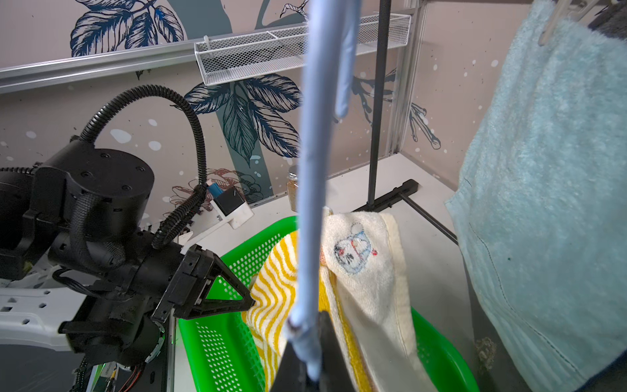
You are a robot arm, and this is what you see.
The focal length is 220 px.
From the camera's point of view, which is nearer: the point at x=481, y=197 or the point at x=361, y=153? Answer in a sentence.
The point at x=481, y=197 is closer.
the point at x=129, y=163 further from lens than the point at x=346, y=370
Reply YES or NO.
YES
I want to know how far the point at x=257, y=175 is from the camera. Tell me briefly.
Maybe 66.8 cm.
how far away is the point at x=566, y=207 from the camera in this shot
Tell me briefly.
19.1 cm.
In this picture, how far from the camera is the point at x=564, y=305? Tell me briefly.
Close to 17.5 cm.
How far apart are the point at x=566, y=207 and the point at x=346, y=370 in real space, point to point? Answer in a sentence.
They're about 24.3 cm apart.
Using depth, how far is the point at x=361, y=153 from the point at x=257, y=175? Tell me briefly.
About 36.6 cm.
